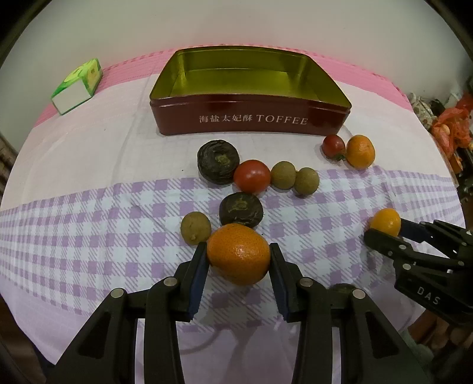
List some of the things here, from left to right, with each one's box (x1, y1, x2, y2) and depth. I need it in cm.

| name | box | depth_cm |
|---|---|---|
| brown metal tin box | [150, 46, 351, 136] | 23.6 |
| olive green round fruit | [180, 211, 211, 245] | 13.2 |
| dark dried mushroom | [197, 140, 240, 185] | 15.0 |
| dark dried mushroom | [219, 192, 263, 228] | 13.5 |
| red tomato | [234, 160, 271, 194] | 14.4 |
| olive green round fruit | [270, 161, 297, 189] | 15.3 |
| olive green round fruit | [294, 167, 320, 196] | 15.1 |
| red tomato | [322, 134, 346, 161] | 17.4 |

